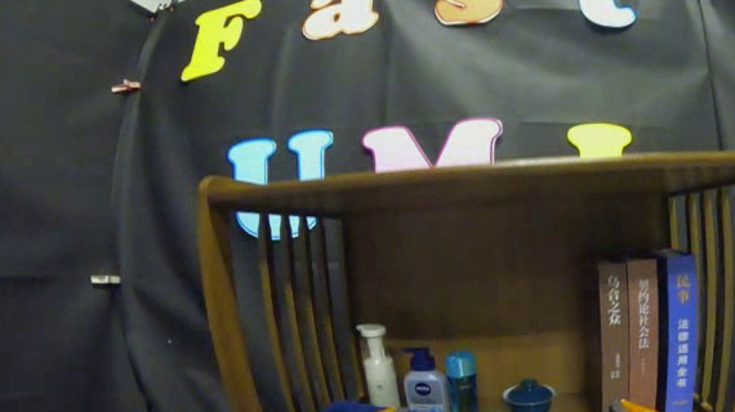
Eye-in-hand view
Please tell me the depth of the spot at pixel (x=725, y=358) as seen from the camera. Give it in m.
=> 0.33 m
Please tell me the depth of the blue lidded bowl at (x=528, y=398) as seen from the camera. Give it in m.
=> 0.49 m
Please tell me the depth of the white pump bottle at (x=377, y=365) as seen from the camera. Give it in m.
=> 0.56 m
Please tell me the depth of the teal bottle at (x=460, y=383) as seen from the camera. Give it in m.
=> 0.51 m
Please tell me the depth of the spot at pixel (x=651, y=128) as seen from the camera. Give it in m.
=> 0.91 m
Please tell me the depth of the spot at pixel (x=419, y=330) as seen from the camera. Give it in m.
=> 0.68 m
